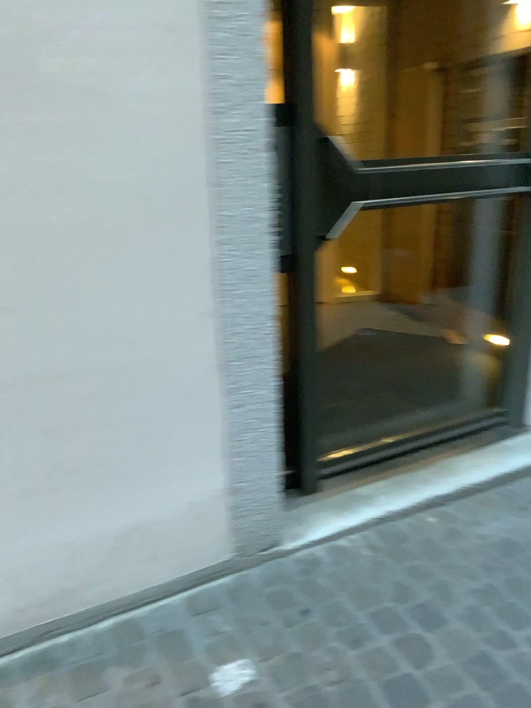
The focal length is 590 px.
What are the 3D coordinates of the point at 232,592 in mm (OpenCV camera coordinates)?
(-92, 705, 1691)

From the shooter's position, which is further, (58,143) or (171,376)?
(171,376)

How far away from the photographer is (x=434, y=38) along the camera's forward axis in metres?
4.04

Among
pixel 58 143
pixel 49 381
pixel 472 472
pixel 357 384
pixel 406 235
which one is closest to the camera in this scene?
pixel 58 143

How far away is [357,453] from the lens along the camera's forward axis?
2344mm

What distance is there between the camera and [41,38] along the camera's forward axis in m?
1.17

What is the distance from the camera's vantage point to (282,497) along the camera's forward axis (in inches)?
79.2

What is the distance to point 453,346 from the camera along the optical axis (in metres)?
3.73

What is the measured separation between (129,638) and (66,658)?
159 mm

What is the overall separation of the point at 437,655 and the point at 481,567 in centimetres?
41

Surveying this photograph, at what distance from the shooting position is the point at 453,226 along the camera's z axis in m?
4.00

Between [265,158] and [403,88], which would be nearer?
[265,158]

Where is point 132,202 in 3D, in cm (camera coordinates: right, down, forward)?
(-30, -33, 134)

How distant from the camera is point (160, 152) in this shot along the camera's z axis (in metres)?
1.34

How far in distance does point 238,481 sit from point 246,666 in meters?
0.47

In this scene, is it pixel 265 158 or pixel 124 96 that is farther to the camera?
pixel 265 158

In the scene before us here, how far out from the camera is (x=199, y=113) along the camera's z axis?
1.35m

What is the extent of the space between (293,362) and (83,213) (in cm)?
90

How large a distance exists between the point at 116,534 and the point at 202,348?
538 millimetres

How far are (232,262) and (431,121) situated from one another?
10.5 ft

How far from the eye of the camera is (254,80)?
139 cm

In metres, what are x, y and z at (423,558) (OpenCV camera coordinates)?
(0.50, 0.66, 1.84)

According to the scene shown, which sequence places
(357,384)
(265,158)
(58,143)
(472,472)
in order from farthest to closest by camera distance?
1. (357,384)
2. (472,472)
3. (265,158)
4. (58,143)
